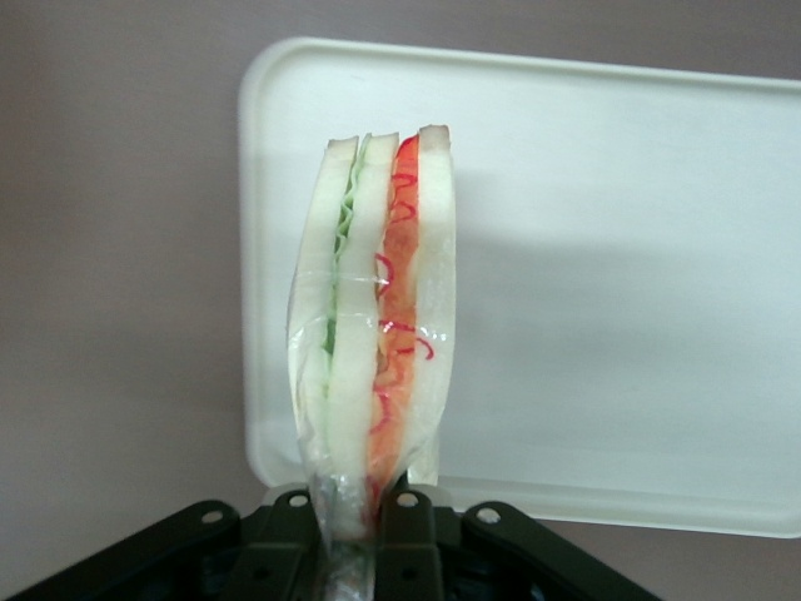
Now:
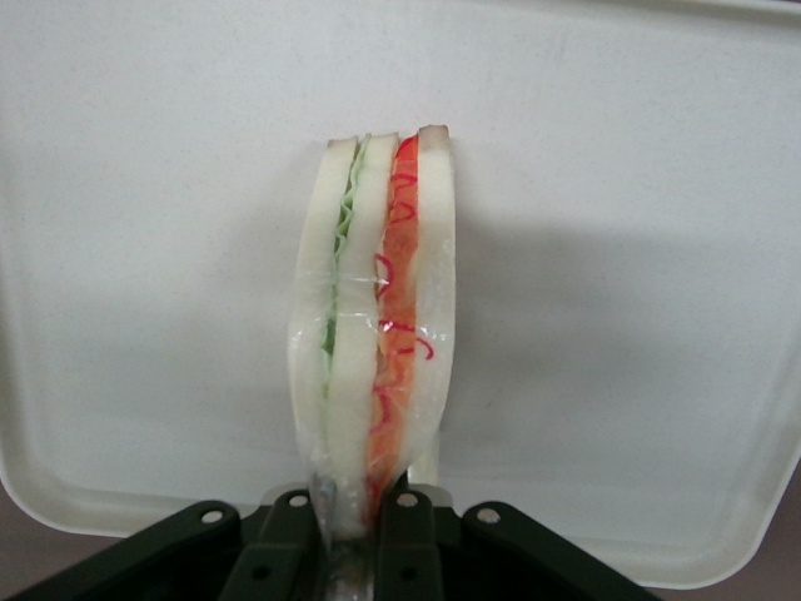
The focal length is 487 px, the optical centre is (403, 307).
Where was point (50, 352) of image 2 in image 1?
hidden
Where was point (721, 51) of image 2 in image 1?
out of view
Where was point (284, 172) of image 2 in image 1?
[494, 217]
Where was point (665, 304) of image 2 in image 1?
[779, 308]
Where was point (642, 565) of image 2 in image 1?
[756, 521]
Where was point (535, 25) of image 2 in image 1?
[688, 107]
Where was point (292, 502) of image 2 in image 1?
on the gripper
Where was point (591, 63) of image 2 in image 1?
[728, 132]
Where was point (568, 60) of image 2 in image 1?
[712, 131]
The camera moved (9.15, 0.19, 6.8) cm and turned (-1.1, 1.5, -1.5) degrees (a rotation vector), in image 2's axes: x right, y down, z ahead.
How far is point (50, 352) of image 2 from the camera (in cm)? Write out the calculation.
Match in image 1: hidden, so can't triangulate
Depth ≈ 22.3 cm
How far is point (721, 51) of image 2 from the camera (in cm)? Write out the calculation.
Match in image 1: out of view, so can't triangulate
Depth ≈ 18.0 cm
